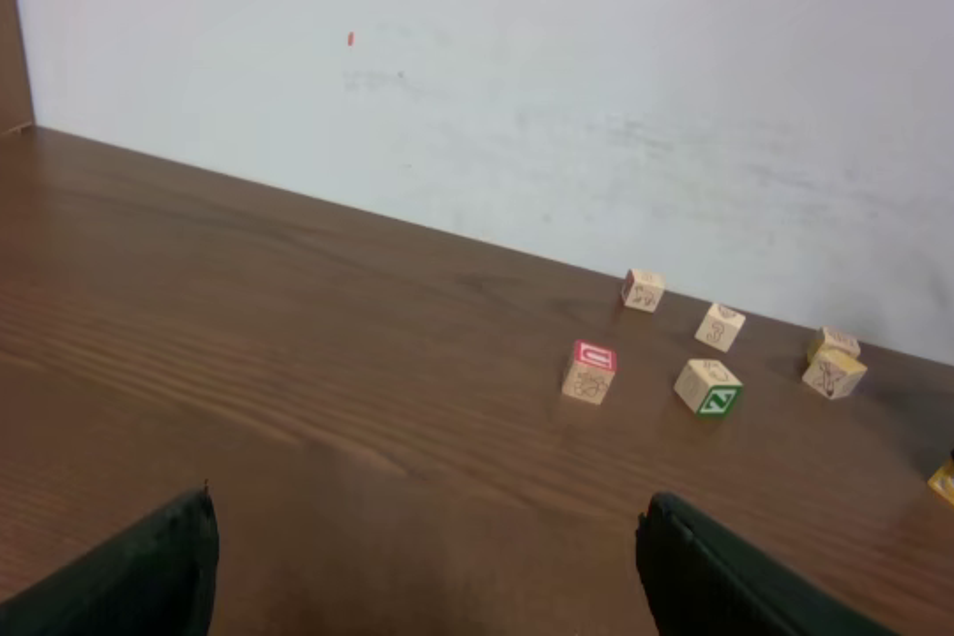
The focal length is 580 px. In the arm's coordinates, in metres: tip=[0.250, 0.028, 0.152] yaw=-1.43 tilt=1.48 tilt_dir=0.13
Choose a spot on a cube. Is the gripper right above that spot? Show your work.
Cube: pixel (705, 387)
Where the gripper would land: below the image
Gap right in the image ≈ 0.236 m
Gap up in the image ≈ 0.270 m
Image right, in the arm's axes = (cos(yaw), sin(yaw)) = (cos(-1.43), sin(-1.43)) = (0.140, -0.990)
Image up, in the arm's axes = (-sin(yaw), cos(yaw)) = (0.990, 0.140)
Move = gap right · image right + gap up · image up = 0.236 · (0.140, -0.990) + 0.270 · (0.990, 0.140) = (0.300, -0.196) m
Target = tip + move = (0.250, 0.028) + (0.300, -0.196) = (0.550, -0.168) m
Length of the move = √(0.300² + (-0.196)²) = 0.358 m
Lined up (within 0.02 m)? 0.358 ≥ 0.02, so no
